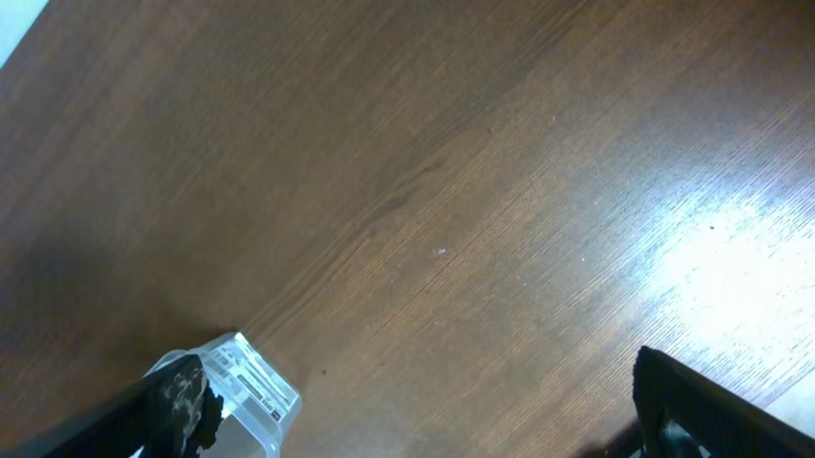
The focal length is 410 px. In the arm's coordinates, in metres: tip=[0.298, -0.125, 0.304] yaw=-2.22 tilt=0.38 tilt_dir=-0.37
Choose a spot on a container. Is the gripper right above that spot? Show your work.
Container: pixel (261, 398)
Spot straight below the gripper: (440, 243)
Offset right in the picture: about -0.161 m
Offset up in the picture: about -0.142 m
Picture right, in the arm's axes = (cos(yaw), sin(yaw)) = (cos(-2.22), sin(-2.22)) = (-0.605, -0.797)
Picture up, in the arm's axes = (-sin(yaw), cos(yaw)) = (0.797, -0.605)
Move = offset right * picture right + offset up * picture up = -0.161 * (-0.605, -0.797) + (-0.142) * (0.797, -0.605) = (-0.016, 0.214) m
Target = tip + move = (0.298, -0.125) + (-0.016, 0.214) = (0.282, 0.089) m
Distance to move = sqrt((-0.016)^2 + 0.214^2) = 0.215 m
Lined up (within 0.02 m)? 0.215 >= 0.02, so no
